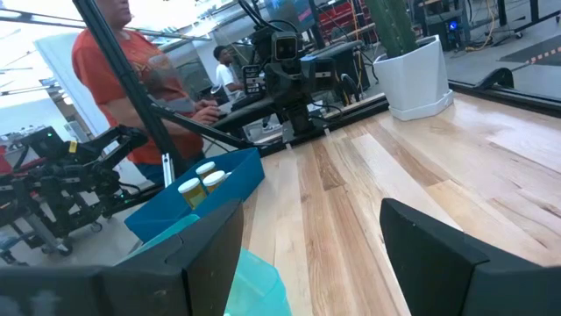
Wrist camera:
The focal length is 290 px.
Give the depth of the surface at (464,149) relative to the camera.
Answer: 43.9 centimeters.
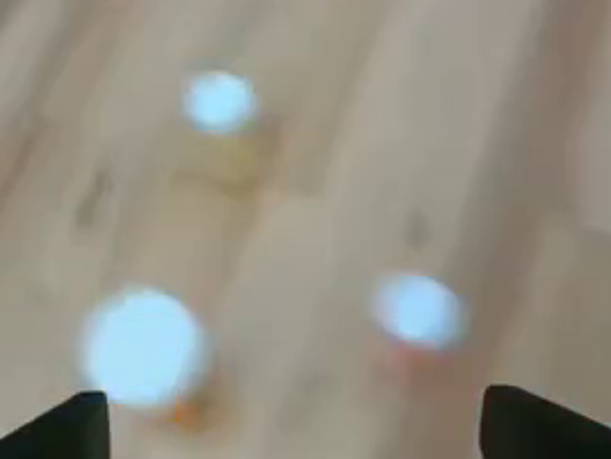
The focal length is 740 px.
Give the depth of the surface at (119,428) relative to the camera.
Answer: 32.4 centimeters.
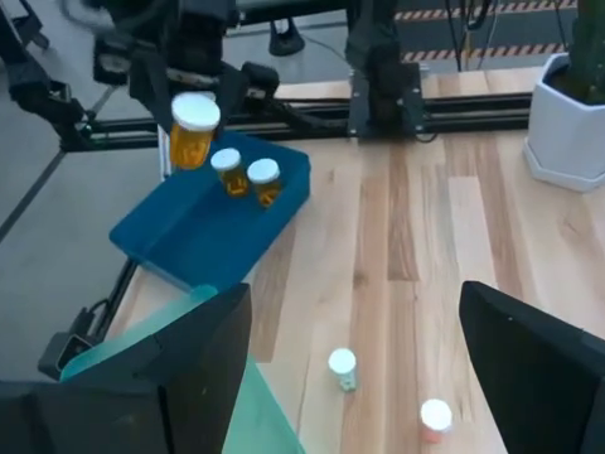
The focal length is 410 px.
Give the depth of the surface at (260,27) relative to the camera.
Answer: 294.0 centimeters.
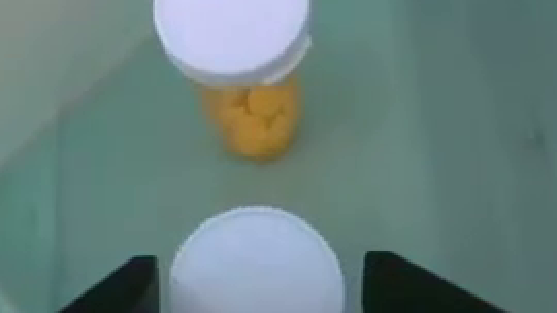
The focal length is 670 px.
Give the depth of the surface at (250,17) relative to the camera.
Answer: 11.0 centimeters.
